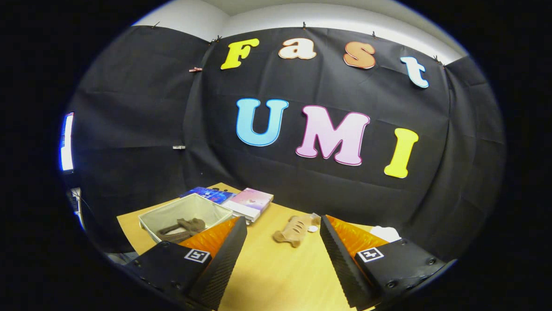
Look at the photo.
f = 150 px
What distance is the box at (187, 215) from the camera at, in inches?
19.2
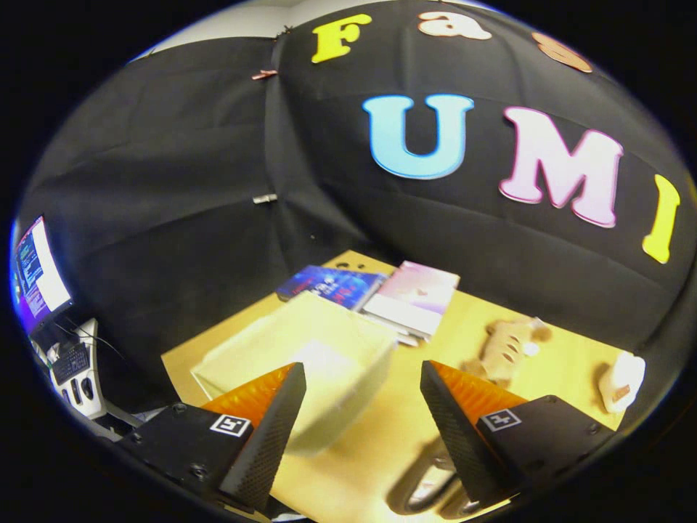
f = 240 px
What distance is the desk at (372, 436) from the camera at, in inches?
11.8
